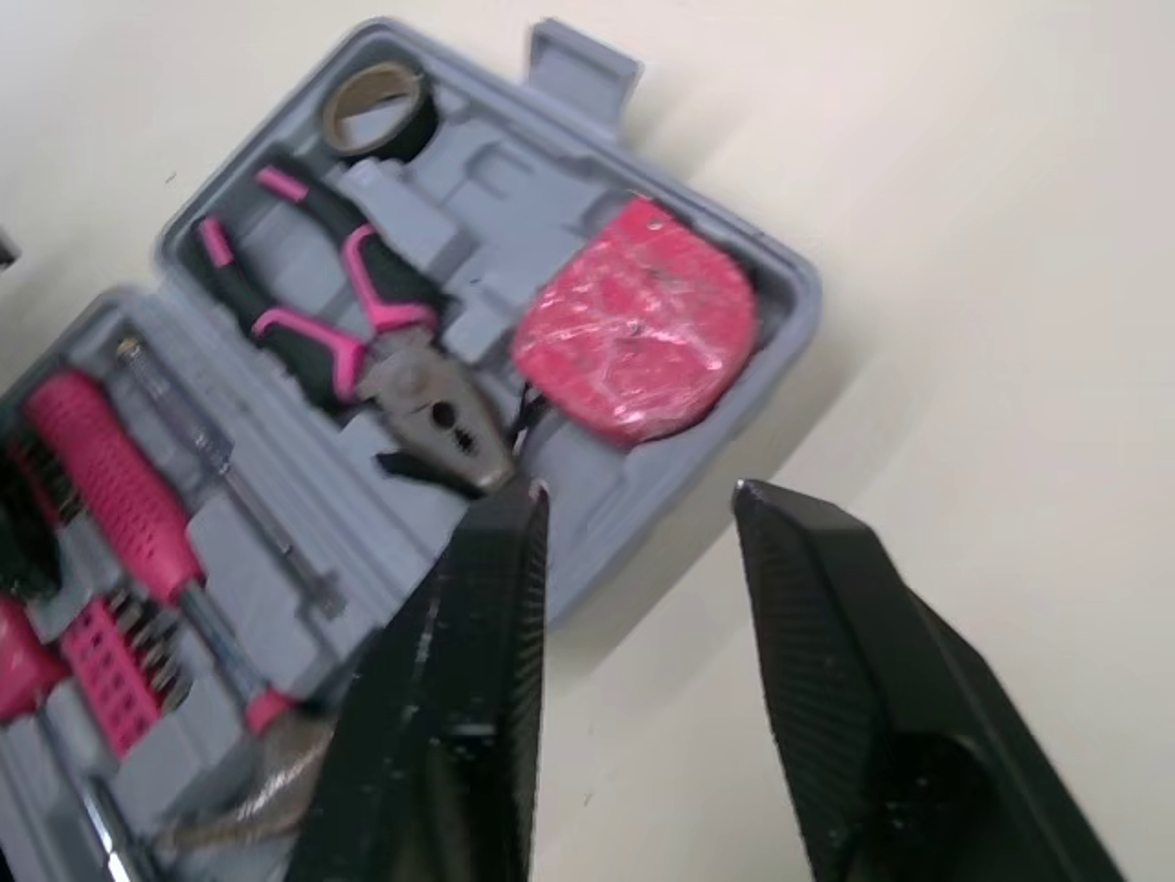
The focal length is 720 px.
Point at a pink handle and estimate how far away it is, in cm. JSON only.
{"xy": [136, 509], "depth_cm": 21.3}
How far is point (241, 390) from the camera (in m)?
0.213
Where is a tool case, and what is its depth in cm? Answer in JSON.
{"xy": [524, 173], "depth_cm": 21.6}
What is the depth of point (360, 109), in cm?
24.7
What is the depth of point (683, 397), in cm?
16.8
